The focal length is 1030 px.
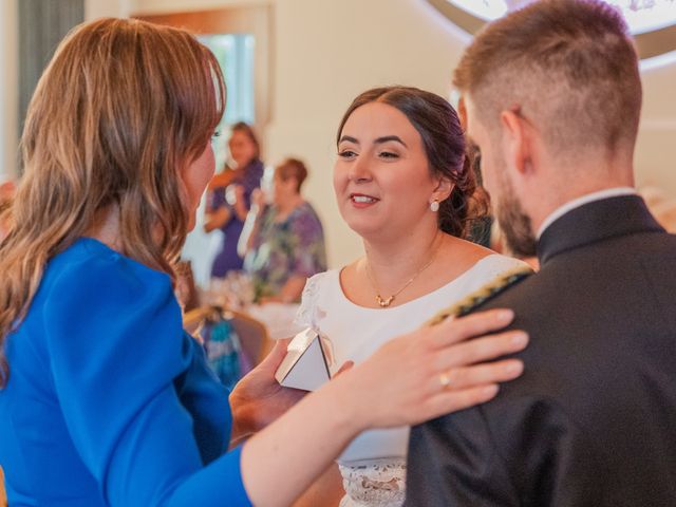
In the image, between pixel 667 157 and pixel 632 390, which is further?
pixel 667 157

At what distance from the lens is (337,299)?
263 centimetres

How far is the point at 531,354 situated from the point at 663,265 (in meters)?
0.21

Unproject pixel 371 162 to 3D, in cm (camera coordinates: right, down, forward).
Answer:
(8, -22, 252)

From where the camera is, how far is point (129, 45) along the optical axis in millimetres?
1524

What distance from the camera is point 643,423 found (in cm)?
122

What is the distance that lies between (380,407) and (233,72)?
25.1 feet

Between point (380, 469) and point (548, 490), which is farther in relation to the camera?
point (380, 469)

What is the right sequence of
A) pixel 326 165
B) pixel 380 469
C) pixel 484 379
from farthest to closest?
pixel 326 165 > pixel 380 469 > pixel 484 379

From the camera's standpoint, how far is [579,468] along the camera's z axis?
3.93ft

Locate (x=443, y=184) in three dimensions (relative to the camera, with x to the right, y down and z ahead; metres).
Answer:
(0.27, -0.17, 2.59)

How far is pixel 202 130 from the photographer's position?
1565 millimetres

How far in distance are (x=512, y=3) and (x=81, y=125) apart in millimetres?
5542

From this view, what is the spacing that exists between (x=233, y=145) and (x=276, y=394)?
572 centimetres

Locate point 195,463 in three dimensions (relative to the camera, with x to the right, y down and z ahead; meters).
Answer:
(-0.19, 0.28, 1.38)

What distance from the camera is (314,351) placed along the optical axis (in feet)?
6.36

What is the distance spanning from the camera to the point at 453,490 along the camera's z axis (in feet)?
4.02

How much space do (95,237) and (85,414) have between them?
29 cm

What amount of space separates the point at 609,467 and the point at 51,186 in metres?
0.87

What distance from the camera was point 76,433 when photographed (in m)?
1.38

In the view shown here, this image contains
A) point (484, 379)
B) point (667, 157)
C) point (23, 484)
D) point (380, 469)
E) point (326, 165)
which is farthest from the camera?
point (326, 165)

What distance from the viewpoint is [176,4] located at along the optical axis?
905 cm

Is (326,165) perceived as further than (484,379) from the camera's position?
Yes
